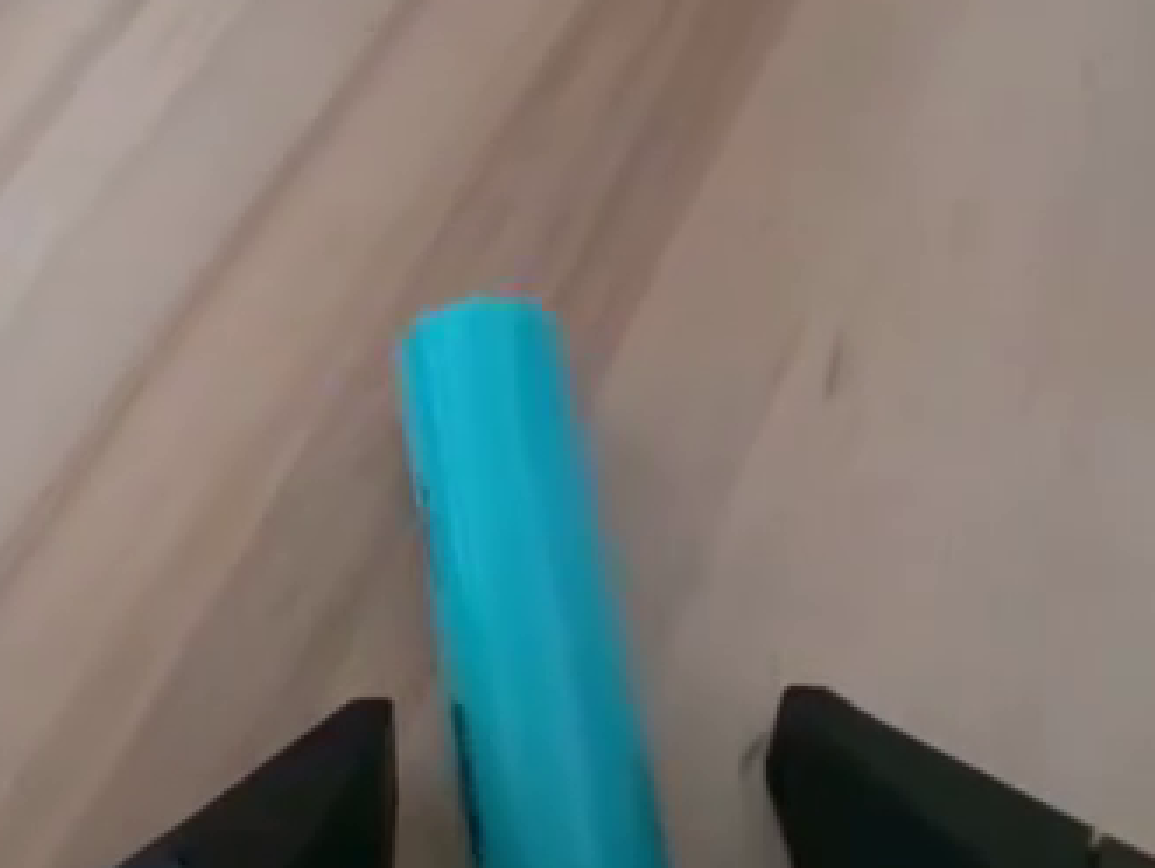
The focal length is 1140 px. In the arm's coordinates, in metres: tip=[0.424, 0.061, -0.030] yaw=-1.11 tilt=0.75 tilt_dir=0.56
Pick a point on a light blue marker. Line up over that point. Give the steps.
Light blue marker: pixel (540, 708)
Going straight down, the gripper lands at: (600, 756)
Offset right in the picture ≈ -0.003 m
Offset up in the picture ≈ -0.005 m (as if seen from straight overhead; perspective puts the point's pixel above the landing spot)
Picture right, in the arm's axes = (cos(yaw), sin(yaw)) = (cos(-1.11), sin(-1.11)) = (0.445, -0.896)
Picture up, in the arm's axes = (-sin(yaw), cos(yaw)) = (0.896, 0.445)
Move = offset right × picture right + offset up × picture up = -0.003 × (0.445, -0.896) + (-0.005) × (0.896, 0.445) = (-0.006, 0.000) m
New position = tip + move = (0.424, 0.061) + (-0.006, 0.000) = (0.418, 0.061) m
Length of the move = √((-0.006)² + 0.000²) = 0.006 m
Lined up to begin with (within 0.02 m)? 0.006 < 0.02, so yes
